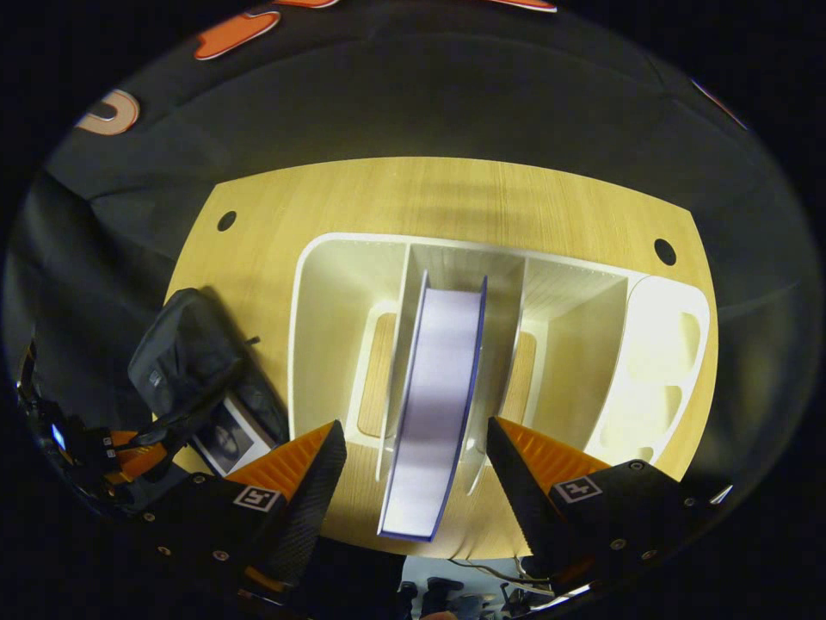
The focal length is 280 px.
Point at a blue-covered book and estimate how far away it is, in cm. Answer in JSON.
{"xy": [436, 387], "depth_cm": 11.6}
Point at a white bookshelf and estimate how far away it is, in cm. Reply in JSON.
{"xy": [335, 344], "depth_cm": 28.1}
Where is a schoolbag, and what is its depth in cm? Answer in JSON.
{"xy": [183, 353], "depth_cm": 34.5}
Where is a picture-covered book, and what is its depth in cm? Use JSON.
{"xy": [226, 440], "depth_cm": 33.2}
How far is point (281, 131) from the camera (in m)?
0.316
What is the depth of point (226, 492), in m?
0.059
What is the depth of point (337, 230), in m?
0.410
